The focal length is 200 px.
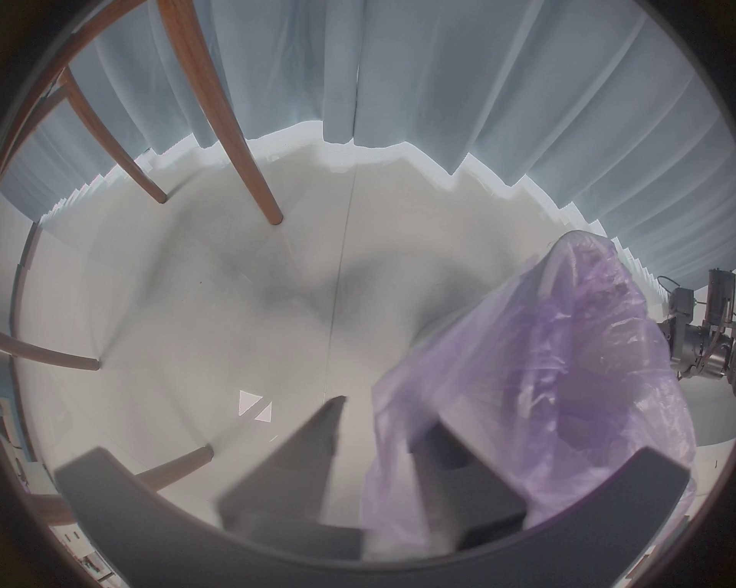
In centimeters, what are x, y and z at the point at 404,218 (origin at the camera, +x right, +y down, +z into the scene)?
(7.0, -14.4, 35.8)

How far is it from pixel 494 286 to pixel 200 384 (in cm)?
55.0

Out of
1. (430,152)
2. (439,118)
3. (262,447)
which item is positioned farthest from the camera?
(430,152)

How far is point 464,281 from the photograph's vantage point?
34.2 cm

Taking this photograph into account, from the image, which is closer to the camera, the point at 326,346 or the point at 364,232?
the point at 326,346

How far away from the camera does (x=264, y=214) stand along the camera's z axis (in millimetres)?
296

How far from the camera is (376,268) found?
32.6 cm

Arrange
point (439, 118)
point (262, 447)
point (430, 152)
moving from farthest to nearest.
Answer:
point (430, 152) → point (439, 118) → point (262, 447)

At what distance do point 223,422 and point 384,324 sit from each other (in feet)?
0.988

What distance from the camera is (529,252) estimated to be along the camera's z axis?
379 millimetres

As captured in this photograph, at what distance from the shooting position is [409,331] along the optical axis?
0.307 metres

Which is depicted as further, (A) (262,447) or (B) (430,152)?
(B) (430,152)

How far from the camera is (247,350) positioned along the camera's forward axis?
10.59 inches

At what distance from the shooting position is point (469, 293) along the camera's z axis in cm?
33.7

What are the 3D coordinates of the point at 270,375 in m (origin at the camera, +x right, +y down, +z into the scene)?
(-0.143, 0.120, 0.265)

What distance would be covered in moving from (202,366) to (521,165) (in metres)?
0.746

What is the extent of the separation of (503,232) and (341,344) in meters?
0.417

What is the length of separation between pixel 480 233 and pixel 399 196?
0.187 meters

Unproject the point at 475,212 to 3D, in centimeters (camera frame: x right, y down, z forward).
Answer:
(23.7, -18.1, 38.6)

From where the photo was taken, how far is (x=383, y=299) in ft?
1.031

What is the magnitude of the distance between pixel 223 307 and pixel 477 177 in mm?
618

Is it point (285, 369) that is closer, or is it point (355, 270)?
point (285, 369)

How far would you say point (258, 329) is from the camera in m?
0.279
